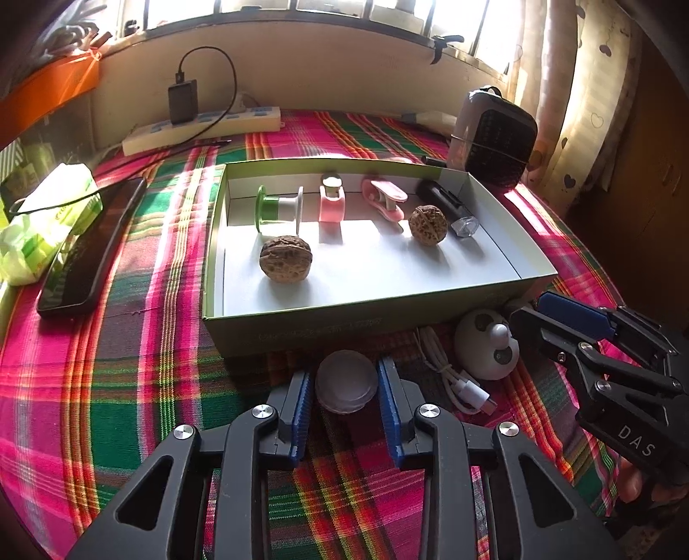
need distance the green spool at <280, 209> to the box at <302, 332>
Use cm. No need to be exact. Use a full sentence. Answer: The straight-line distance between the green spool at <280, 209> and the box at <302, 332> is 9 centimetres.
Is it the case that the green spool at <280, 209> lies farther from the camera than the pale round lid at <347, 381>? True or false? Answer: True.
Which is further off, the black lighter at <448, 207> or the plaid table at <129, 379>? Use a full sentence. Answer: Of the black lighter at <448, 207> and the plaid table at <129, 379>, the camera is farther from the black lighter.
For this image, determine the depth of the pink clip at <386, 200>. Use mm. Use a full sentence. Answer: In camera coordinates, the pink clip at <386, 200> has a depth of 201 millimetres.
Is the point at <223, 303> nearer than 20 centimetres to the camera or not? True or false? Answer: True.
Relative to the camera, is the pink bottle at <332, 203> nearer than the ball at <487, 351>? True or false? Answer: False.
